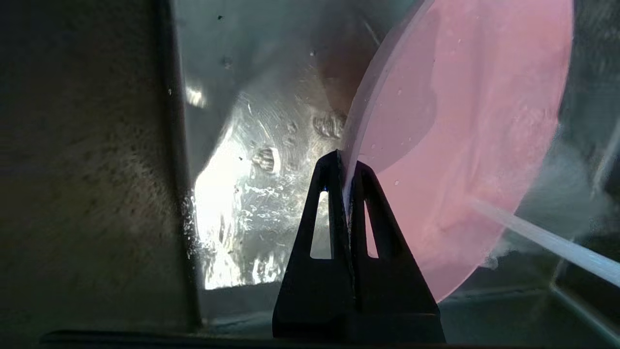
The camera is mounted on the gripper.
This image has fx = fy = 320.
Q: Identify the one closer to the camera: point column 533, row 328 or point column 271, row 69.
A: point column 271, row 69
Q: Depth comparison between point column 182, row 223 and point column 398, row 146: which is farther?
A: point column 182, row 223
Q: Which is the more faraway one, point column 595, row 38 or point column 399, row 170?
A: point column 595, row 38
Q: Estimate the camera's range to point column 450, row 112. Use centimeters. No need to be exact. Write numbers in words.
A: eighteen centimetres
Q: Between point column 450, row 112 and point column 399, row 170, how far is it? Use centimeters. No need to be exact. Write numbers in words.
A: four centimetres
